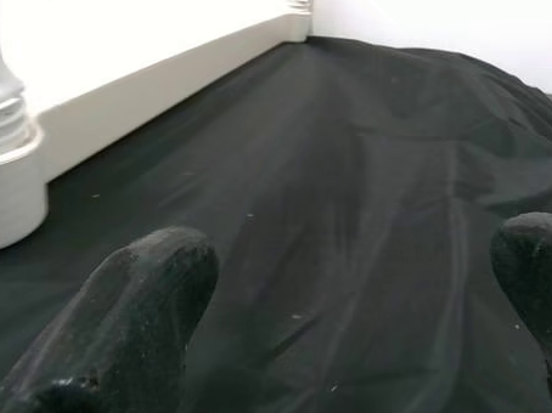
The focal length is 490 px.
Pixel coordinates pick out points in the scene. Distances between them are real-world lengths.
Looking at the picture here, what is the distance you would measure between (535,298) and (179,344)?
0.063 metres

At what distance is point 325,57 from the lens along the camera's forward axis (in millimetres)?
534

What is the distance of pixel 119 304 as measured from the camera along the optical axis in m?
0.070

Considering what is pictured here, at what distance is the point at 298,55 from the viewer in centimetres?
52.9

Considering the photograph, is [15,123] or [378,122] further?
[378,122]

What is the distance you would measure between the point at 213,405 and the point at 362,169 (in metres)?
0.171

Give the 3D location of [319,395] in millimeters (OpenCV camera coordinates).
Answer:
(12, 50, 133)

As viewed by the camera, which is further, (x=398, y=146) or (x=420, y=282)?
(x=398, y=146)

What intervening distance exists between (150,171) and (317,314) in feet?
0.408

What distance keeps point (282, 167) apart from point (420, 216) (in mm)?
77

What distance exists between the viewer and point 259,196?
229 mm

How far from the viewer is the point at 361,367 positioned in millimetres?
143

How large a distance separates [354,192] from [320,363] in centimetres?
11.7

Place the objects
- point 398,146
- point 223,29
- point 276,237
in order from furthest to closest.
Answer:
point 223,29, point 398,146, point 276,237

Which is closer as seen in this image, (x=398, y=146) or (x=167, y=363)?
(x=167, y=363)

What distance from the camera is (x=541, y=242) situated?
0.268ft

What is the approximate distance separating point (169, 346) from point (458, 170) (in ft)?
0.809

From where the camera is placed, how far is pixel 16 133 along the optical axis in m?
0.179

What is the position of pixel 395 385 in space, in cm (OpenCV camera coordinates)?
(3.4, 5.1, 13.9)

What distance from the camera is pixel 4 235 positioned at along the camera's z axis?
7.16 inches

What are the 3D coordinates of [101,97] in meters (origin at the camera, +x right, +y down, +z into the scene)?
(-0.089, -0.056, 0.258)

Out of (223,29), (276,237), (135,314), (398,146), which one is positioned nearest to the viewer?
(135,314)

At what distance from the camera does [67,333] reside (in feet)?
0.216
